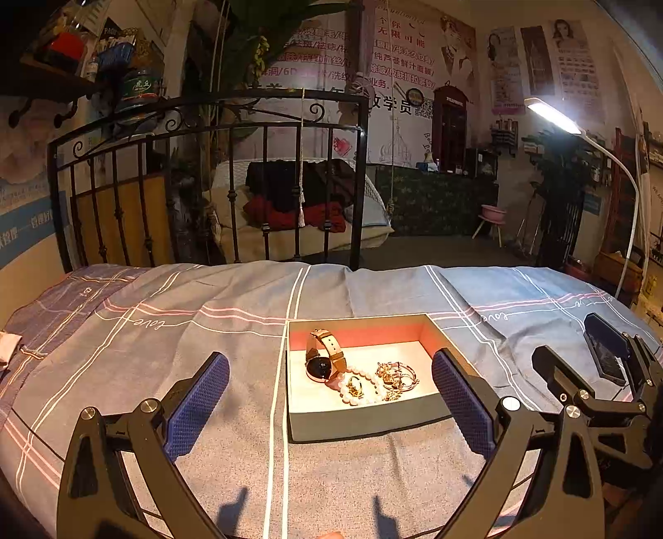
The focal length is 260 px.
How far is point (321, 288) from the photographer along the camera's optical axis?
1.596 ft

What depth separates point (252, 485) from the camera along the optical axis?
15.3 centimetres

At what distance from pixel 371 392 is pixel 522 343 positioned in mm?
274

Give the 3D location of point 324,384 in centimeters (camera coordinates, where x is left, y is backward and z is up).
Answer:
(0.8, -28.2, -12.3)

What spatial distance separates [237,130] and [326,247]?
1828 millimetres

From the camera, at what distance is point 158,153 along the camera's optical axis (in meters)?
0.944

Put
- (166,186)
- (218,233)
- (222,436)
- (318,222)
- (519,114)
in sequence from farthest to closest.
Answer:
(519,114), (318,222), (218,233), (166,186), (222,436)

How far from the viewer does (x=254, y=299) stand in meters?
0.421

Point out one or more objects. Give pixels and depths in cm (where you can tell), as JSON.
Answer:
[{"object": "black phone", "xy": [605, 353]}, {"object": "pearl bracelet", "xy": [360, 390]}, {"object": "tan strap", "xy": [337, 353], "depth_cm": 27.1}]

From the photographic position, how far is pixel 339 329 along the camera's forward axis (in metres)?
0.335

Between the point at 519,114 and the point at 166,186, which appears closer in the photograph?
the point at 166,186

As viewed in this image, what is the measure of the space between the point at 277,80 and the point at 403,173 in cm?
161.9

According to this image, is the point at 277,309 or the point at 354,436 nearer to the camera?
the point at 354,436

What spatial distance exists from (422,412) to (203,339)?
0.294 metres

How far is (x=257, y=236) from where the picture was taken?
1.317 meters

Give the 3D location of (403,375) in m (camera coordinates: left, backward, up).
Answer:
(-0.091, -0.296, -0.121)

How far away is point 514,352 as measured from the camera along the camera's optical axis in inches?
12.28

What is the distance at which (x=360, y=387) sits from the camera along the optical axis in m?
0.277
